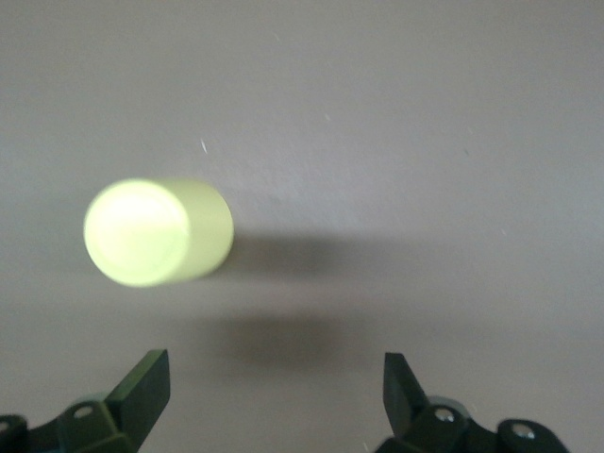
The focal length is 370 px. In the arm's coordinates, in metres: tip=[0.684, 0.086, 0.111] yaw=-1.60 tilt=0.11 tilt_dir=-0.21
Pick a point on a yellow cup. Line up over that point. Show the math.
Yellow cup: pixel (154, 231)
Spot straight below the gripper: (285, 306)
Gap right in the picture ≈ -0.066 m
Gap up in the picture ≈ 0.058 m
Picture right, in the arm's axes = (cos(yaw), sin(yaw)) = (cos(-1.60), sin(-1.60)) = (-0.029, -1.000)
Picture up, in the arm's axes = (-sin(yaw), cos(yaw)) = (1.000, -0.029)
Move = gap right · picture right + gap up · picture up = -0.066 · (-0.029, -1.000) + 0.058 · (1.000, -0.029) = (0.060, 0.064) m
New position = tip + move = (0.684, 0.086) + (0.060, 0.064) = (0.744, 0.150) m
Length of the move = √(0.060² + 0.064²) = 0.088 m
Already lined up (within 0.02 m)? 0.088 ≥ 0.02, so no
